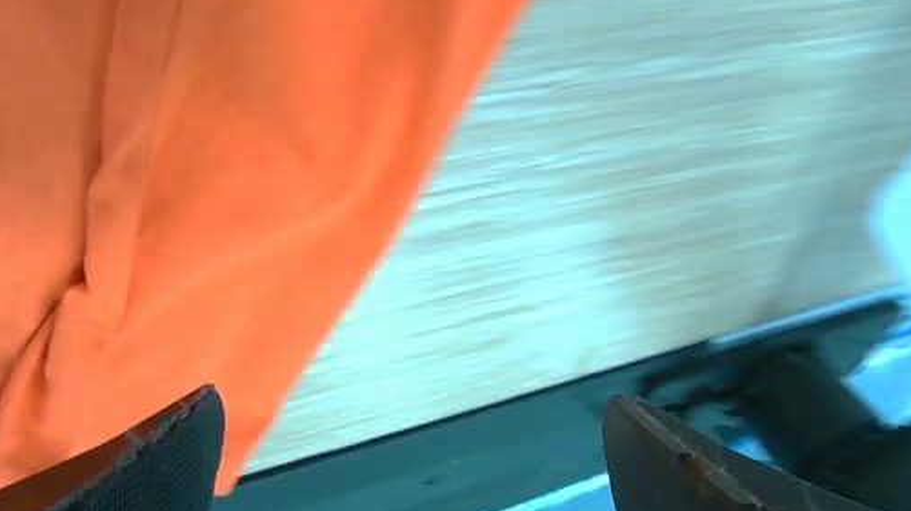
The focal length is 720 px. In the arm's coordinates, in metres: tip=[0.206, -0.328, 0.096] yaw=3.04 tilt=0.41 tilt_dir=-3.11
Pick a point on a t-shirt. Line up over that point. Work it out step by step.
T-shirt: pixel (155, 106)
Spot straight below the gripper: (300, 182)
Gap right in the image ~ -0.032 m
Gap up in the image ~ 0.031 m
Image right, in the arm's axes = (cos(yaw), sin(yaw)) = (cos(3.04), sin(3.04)) = (-0.995, 0.101)
Image up, in the arm's axes = (-sin(yaw), cos(yaw)) = (-0.101, -0.995)
Move = gap right * image right + gap up * image up = -0.032 * (-0.995, 0.101) + 0.031 * (-0.101, -0.995) = (0.029, -0.034) m
Target = tip + move = (0.206, -0.328) + (0.029, -0.034) = (0.235, -0.362) m
Distance to move = sqrt(0.029**2 + (-0.034)**2) = 0.045 m
Lined up before the move (within 0.02 m)? 0.045 >= 0.02, so no
